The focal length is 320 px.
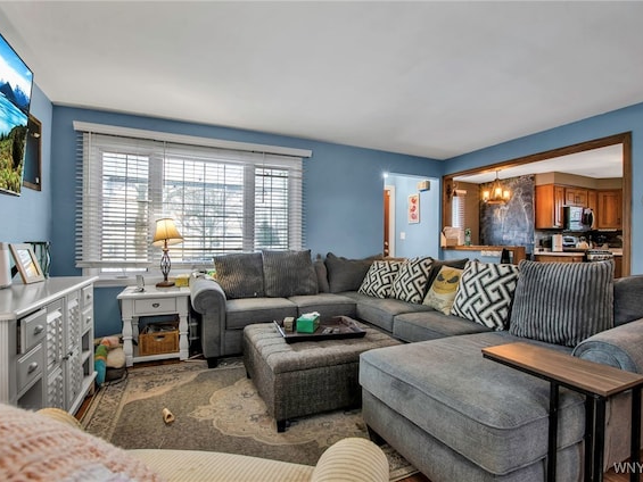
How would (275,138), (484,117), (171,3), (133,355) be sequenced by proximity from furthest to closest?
(275,138)
(484,117)
(133,355)
(171,3)

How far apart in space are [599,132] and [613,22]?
1.75m

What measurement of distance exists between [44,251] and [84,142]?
125 cm

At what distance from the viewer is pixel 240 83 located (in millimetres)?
2593

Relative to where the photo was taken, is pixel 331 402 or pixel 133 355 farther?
pixel 133 355

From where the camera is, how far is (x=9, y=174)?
1.92 meters

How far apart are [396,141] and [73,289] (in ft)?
12.2

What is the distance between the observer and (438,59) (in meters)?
2.24

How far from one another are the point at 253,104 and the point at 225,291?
1845 millimetres

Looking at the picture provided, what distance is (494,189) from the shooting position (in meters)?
5.42

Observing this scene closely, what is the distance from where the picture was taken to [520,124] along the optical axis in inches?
137

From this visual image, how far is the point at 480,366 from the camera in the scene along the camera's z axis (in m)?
1.49

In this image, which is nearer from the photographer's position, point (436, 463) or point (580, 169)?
point (436, 463)

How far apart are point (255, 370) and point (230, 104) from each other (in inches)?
92.9

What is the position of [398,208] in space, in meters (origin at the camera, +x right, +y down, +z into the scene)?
(1.53, -0.64, 6.30)

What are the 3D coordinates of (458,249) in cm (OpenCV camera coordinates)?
(219, 14, 513)

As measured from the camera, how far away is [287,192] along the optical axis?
3995 mm

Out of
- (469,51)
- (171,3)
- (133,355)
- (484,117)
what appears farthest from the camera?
(484,117)

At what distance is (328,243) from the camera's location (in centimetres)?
427

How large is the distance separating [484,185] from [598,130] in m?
3.69

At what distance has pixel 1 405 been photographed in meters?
0.34

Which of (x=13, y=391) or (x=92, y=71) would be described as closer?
(x=13, y=391)

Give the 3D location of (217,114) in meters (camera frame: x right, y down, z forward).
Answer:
(-1.06, -1.30, 3.23)
